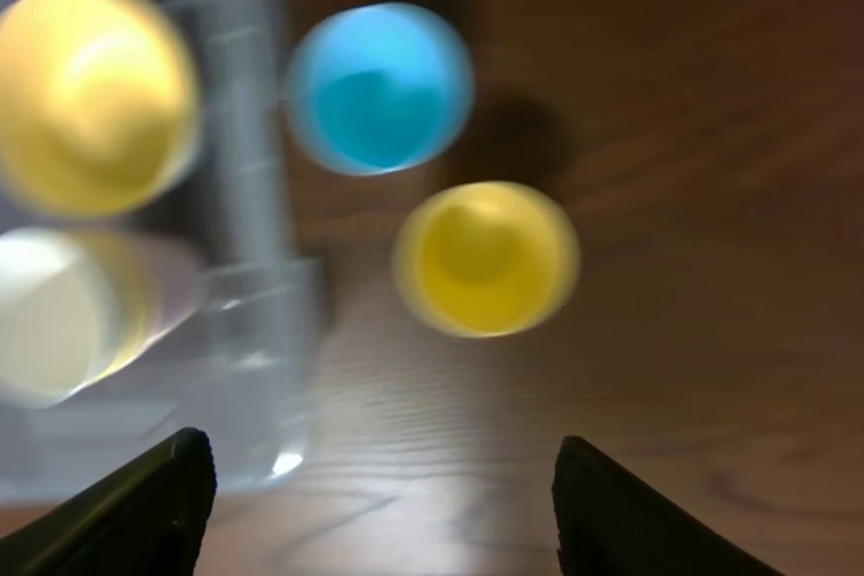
fingertips to the light blue cup located at [378, 78]: 209 millimetres
gripper tip distance to the yellow cup located at [486, 245]: 185 millimetres
